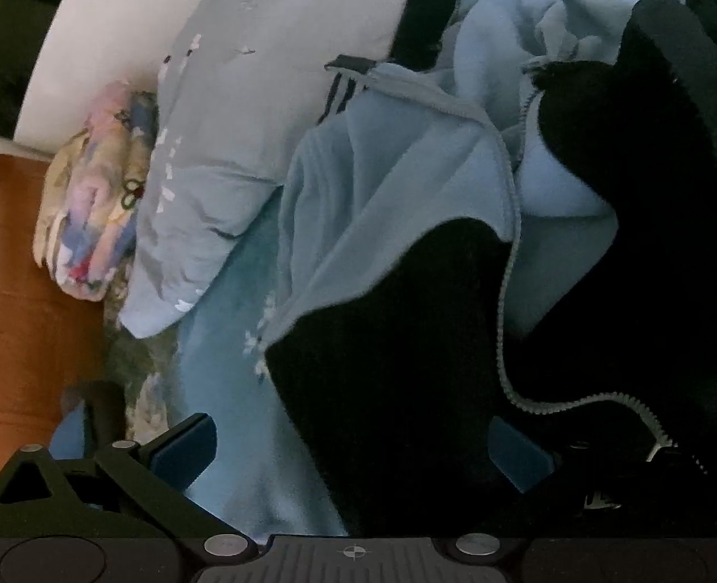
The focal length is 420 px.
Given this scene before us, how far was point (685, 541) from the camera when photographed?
0.143 ft

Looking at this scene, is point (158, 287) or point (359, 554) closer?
point (359, 554)

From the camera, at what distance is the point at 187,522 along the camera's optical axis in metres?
0.059

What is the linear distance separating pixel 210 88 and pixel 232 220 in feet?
0.728

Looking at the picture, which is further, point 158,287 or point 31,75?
point 31,75

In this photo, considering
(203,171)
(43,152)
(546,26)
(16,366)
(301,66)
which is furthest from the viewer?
(43,152)

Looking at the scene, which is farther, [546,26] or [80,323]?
[80,323]

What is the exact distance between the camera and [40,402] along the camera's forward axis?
81.6 cm

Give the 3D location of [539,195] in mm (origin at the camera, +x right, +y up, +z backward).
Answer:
(93, 51, -203)

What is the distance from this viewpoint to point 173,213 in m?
0.535

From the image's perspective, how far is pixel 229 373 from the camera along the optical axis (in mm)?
490

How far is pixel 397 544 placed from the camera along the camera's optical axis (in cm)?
5.5

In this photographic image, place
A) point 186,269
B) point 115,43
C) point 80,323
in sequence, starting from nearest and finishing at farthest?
point 186,269 < point 80,323 < point 115,43

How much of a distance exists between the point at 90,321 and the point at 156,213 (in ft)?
2.256

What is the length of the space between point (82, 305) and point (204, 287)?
0.779m

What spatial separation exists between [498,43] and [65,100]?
1.768 metres

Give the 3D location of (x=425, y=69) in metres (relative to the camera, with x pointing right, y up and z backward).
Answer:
(0.057, 0.190, -0.326)

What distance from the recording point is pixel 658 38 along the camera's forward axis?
0.320ft

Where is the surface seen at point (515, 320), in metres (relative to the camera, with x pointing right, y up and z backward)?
(0.089, -0.016, -0.231)

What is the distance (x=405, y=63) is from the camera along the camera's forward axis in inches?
13.10

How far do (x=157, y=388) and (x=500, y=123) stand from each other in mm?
681

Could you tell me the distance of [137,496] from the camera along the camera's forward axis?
0.211ft

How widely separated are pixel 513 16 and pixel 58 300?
1.252 meters
